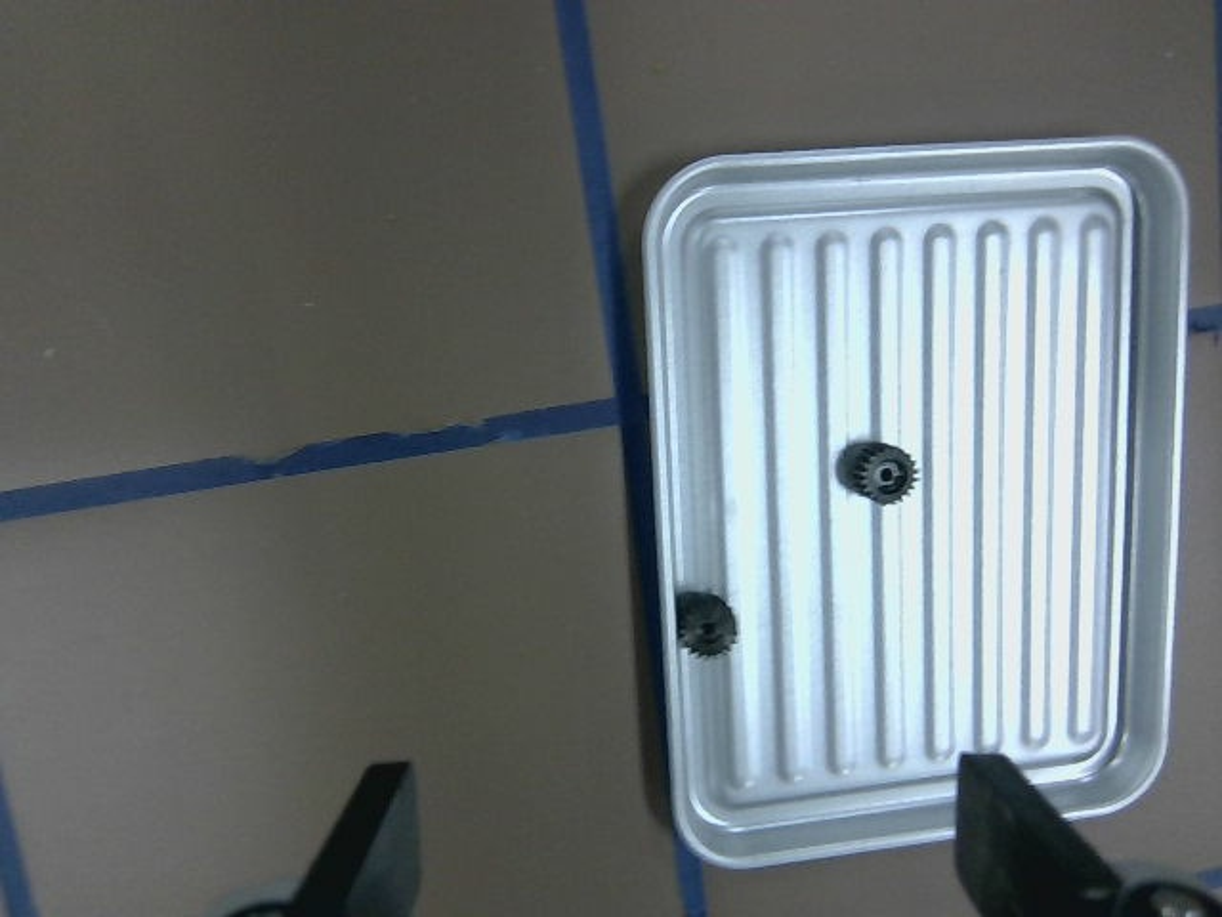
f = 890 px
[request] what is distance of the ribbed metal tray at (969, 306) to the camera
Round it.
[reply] 33 centimeters
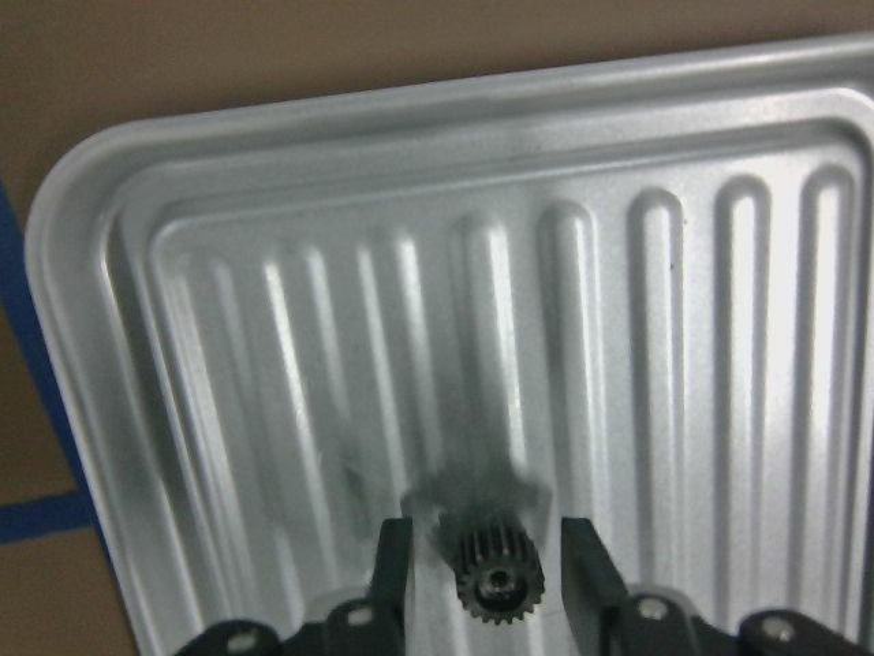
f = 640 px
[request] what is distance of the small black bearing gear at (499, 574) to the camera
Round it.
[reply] 16 centimeters
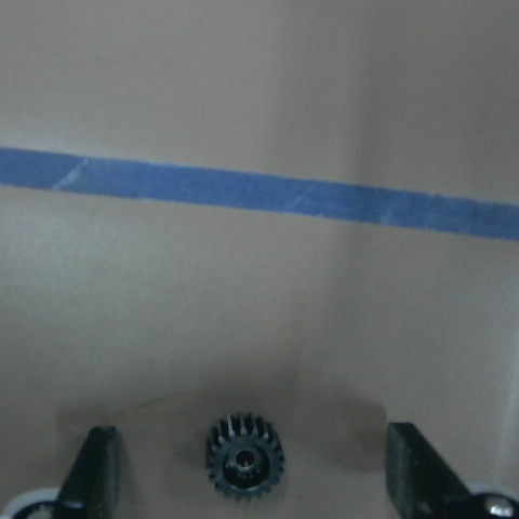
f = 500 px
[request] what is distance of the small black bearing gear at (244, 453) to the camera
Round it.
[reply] 14 centimeters
